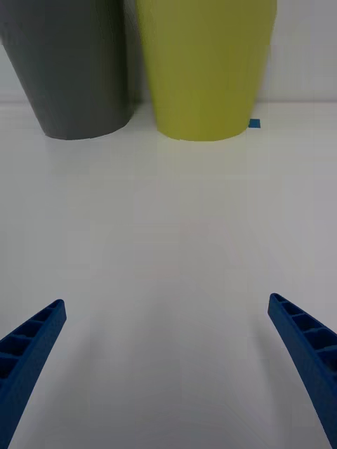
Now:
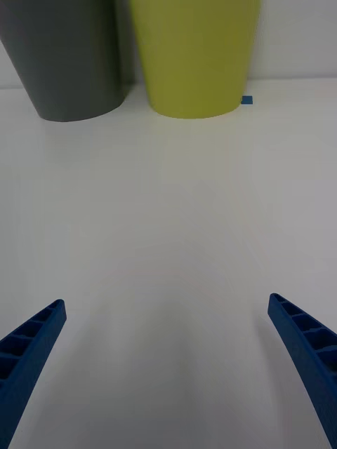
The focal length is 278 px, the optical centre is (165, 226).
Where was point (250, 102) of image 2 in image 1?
[258, 126]
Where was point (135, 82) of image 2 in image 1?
[141, 101]
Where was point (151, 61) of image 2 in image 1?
[158, 83]
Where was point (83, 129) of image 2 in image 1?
[87, 148]
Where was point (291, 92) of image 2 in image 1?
[299, 116]
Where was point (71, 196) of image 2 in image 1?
[70, 220]
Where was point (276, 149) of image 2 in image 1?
[285, 176]
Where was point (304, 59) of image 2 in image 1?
[313, 84]
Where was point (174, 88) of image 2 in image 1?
[181, 110]
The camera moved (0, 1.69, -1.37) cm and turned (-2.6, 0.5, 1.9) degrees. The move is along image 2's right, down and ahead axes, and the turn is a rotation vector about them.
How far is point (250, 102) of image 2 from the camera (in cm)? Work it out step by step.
Same point in image 1: (258, 126)
Lens distortion: small
With the camera's turn undone = (258, 126) rotated by (2.6, -0.5, -1.9) degrees = (253, 109)
Parallax in y = 109 - 102 = 7 px, too small to triangulate
Depth ≈ 44.7 cm
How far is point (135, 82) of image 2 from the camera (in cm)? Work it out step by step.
Same point in image 1: (141, 101)
Lens distortion: small
With the camera's turn undone = (141, 101) rotated by (2.6, -0.5, -1.9) degrees = (134, 86)
Parallax in y = 86 - 82 = 4 px, too small to triangulate
Depth ≈ 56.4 cm
